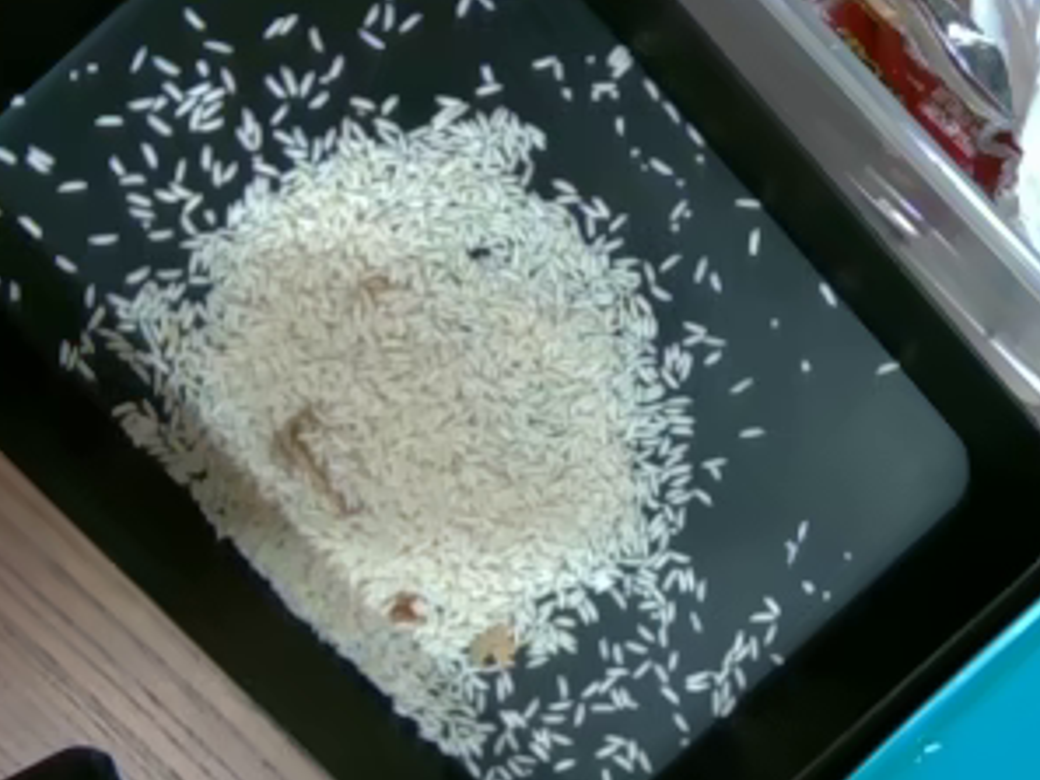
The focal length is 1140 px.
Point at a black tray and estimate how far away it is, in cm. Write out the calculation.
Position in the image: (12, 29)
Edge pixels: (147, 590), (733, 79)
Size in the image = sqrt((733 - 147)^2 + (590 - 79)^2) = 778 px
True size: about 20.3 cm
Depth = focal length * true size / size in the image = 1140 * 20.3 / 778 = 29.7 cm
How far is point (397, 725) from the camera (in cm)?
31.5
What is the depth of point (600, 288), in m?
0.31
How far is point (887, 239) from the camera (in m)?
0.31
